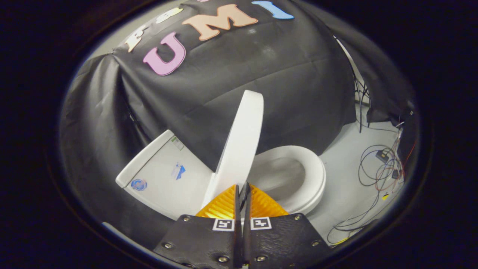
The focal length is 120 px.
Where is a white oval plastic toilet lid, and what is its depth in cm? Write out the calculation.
Pixel: (239, 150)
Edges: (224, 147), (253, 159)
Apparent span = √((253 - 224)² + (159 - 147)²) = 31 px
Actual span ≈ 3.6 cm
Depth = focal length × actual span / apparent span = 120 × 3.6 / 31 = 13.9 cm
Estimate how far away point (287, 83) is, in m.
0.528
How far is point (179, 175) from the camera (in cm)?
39.1
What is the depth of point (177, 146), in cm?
46.9
